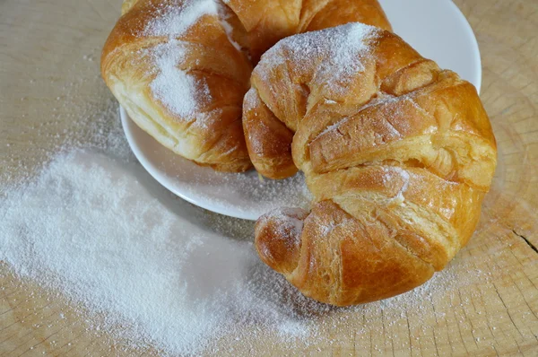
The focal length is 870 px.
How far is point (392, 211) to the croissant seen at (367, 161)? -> Roughly 2.7 centimetres.
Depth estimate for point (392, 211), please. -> Roughly 40.2 centimetres.
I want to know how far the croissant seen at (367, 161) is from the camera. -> Roughly 41.0 centimetres.
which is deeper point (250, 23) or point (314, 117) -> Point (250, 23).
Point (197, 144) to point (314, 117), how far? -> Roughly 8.4 centimetres.
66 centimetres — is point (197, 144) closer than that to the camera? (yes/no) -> Yes.
